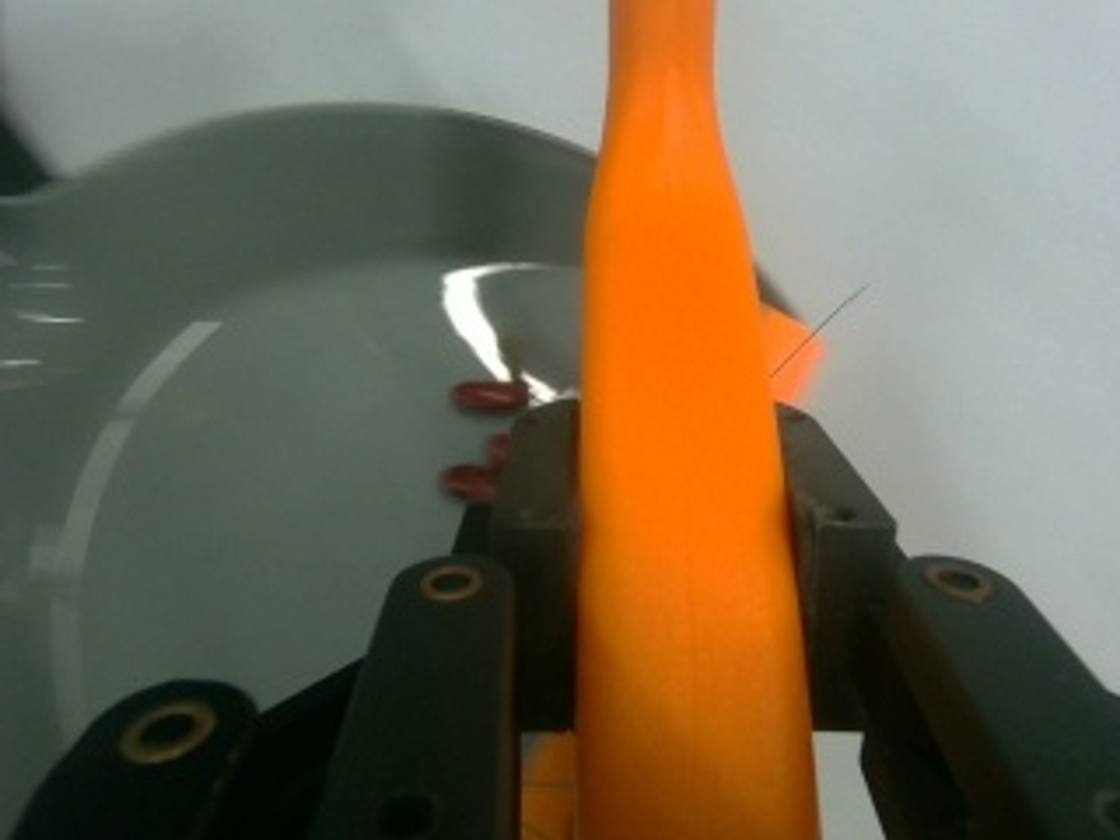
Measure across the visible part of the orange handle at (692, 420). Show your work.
Actual size ≈ 2.2 cm
Edge pixels: (582, 420), (771, 420)
Size in pixels = 771 - 582 = 189 px
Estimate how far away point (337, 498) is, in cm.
16.6
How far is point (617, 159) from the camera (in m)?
0.117
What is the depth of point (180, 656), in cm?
15.1
